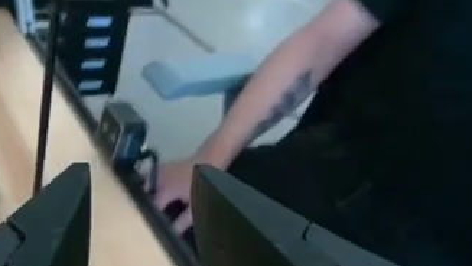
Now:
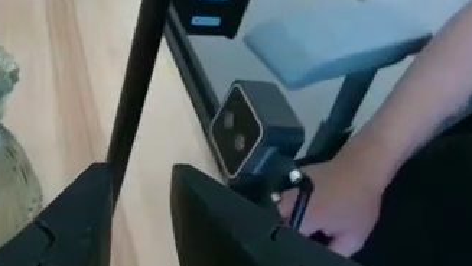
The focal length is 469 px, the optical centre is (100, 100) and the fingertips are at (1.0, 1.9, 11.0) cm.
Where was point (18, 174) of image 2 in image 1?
out of view
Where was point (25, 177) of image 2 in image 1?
out of view
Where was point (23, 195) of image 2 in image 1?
out of view
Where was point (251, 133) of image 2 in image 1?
[117, 130]
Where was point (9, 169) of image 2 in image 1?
out of view
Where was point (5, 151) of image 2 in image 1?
out of view
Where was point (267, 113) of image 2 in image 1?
[124, 117]
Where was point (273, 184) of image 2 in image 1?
[135, 159]
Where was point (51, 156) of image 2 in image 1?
out of view
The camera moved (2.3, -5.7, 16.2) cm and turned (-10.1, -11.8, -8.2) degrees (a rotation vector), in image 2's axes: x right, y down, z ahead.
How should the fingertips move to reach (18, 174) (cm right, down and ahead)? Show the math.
Same point in image 1: out of view, so can't triangulate
Estimated depth ~ 22.5 cm
Right of the camera = (x - centre x) * depth / focal length = (18 - 100) * 22.5 / 469 = -3.9 cm
Down from the camera = (y - centre y) * depth / focal length = (174 - 100) * 22.5 / 469 = 3.6 cm
Offset = (right, down, depth) - fingertips = (-3.9, 3.6, 22.5) - (1.0, 1.9, 11.0) = (-4.9, 1.7, 11.5) cm
Between the fingers? no
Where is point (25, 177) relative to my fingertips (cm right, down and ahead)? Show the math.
Same point in image 1: out of view, so can't triangulate
Estimated depth ~ 23.2 cm
Right of the camera = (x - centre x) * depth / focal length = (25 - 100) * 23.2 / 469 = -3.7 cm
Down from the camera = (y - centre y) * depth / focal length = (177 - 100) * 23.2 / 469 = 3.8 cm
Offset = (right, down, depth) - fingertips = (-3.7, 3.8, 23.2) - (1.0, 1.9, 11.0) = (-4.7, 1.9, 12.2) cm
Between the fingers? no
